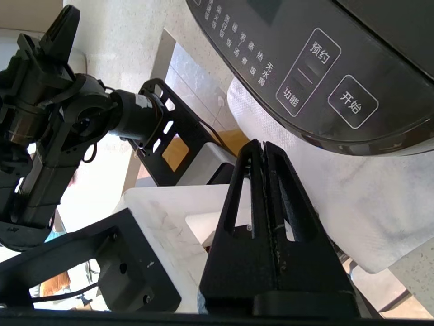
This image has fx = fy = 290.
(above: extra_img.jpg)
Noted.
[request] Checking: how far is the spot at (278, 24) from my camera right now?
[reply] Its depth is about 157 millimeters.
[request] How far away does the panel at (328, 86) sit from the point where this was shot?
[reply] About 142 millimeters from the camera.
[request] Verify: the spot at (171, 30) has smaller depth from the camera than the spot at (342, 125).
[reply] no
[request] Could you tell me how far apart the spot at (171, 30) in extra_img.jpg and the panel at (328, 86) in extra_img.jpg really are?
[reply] roughly 471 millimeters
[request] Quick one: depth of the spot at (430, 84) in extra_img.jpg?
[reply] Looks like 107 millimeters.
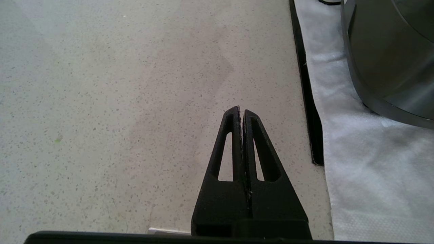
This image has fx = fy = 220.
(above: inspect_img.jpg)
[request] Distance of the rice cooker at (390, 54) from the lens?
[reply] 272 millimeters, roughly.
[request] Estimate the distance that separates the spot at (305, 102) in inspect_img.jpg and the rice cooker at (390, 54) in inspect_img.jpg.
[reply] Roughly 128 millimeters.
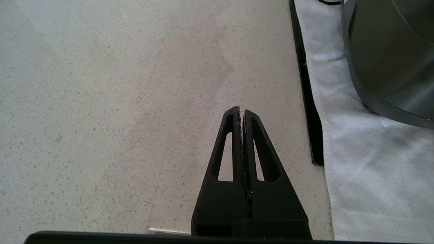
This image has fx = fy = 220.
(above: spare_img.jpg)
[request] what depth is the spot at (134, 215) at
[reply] The depth is 287 millimeters.
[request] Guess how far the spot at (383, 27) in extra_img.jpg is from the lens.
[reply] That's 115 millimeters.
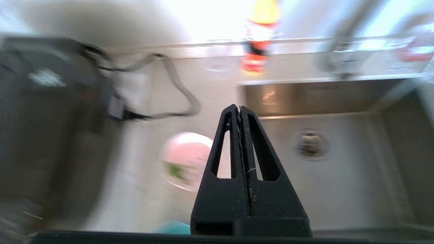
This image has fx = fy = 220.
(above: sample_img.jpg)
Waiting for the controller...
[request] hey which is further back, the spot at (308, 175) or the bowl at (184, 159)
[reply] The spot at (308, 175) sits farther back.
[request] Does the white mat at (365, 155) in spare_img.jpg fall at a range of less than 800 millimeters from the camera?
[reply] yes
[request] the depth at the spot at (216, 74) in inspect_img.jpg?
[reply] That's 398 millimeters.
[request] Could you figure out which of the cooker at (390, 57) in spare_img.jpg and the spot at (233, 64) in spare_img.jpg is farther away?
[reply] My answer is the spot at (233, 64) in spare_img.jpg.
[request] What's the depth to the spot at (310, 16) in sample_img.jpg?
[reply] The spot at (310, 16) in sample_img.jpg sits about 511 millimeters away.
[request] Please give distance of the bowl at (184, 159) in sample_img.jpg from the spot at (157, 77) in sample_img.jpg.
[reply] Just about 241 millimeters.
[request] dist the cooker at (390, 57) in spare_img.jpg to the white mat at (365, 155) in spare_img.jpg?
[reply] ~134 millimeters
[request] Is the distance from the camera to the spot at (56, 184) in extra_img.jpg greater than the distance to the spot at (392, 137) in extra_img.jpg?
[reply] yes
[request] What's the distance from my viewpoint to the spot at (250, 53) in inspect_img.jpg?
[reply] I'd estimate 425 millimeters.
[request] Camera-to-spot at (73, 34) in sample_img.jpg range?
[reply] I'd estimate 513 millimeters.
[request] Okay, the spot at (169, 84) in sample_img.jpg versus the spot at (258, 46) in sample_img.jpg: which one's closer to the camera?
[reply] That's the spot at (258, 46) in sample_img.jpg.
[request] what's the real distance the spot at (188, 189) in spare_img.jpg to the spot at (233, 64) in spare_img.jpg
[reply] 240 millimeters or so.
